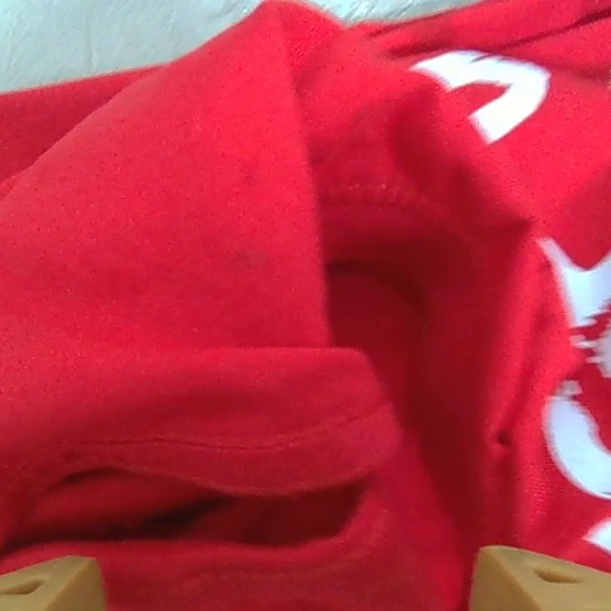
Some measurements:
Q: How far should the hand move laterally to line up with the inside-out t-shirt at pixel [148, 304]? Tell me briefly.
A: Around 2.1 cm left.
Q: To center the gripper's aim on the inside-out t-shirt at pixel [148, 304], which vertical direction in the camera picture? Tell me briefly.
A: Camera frame says up.
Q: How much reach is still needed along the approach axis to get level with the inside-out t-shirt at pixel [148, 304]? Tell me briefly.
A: Roughly 1.7 cm.
